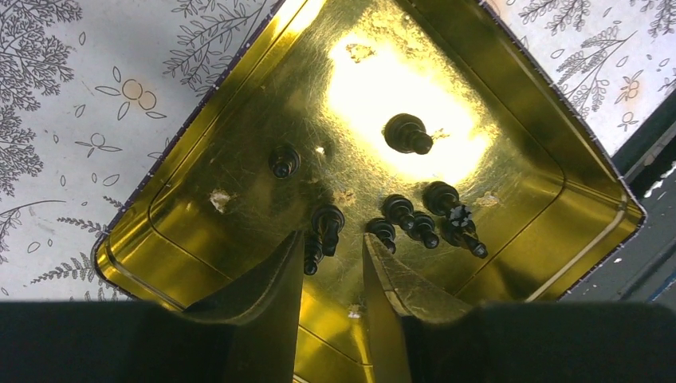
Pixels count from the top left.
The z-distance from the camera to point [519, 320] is 0.03 metres.
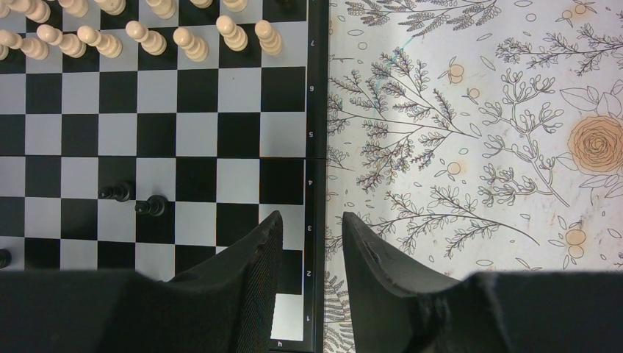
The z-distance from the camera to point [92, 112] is 0.24 metres.
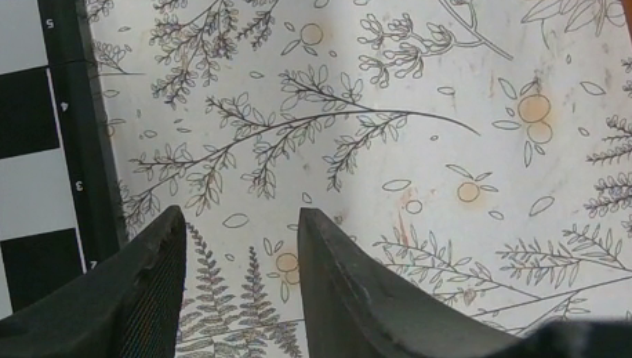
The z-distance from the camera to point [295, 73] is 0.24 metres.
